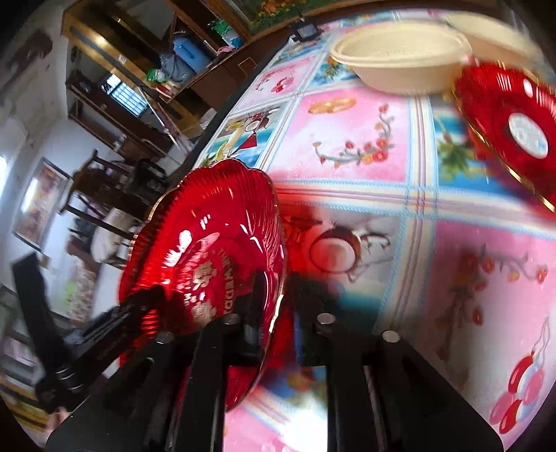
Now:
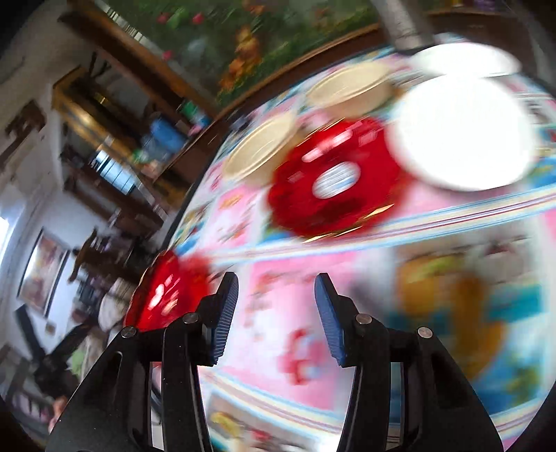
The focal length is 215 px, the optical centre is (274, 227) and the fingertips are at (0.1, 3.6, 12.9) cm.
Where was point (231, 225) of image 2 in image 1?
[345, 141]
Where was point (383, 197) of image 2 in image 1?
out of view
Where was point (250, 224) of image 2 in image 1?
[397, 147]
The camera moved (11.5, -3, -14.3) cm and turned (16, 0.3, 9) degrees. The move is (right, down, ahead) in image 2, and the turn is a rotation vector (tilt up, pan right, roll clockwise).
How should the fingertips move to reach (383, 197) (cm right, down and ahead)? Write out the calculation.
Same point in image 1: out of view, so can't triangulate
Depth by eye: about 17.3 cm
Right of the camera: about 9.7 cm
Down from the camera: about -2.7 cm
From the fingertips = (right, down, depth) - fingertips = (9.7, -2.7, 17.3) - (0.1, 3.6, 12.9) = (9.6, -6.3, 4.4) cm
Between the fingers? no
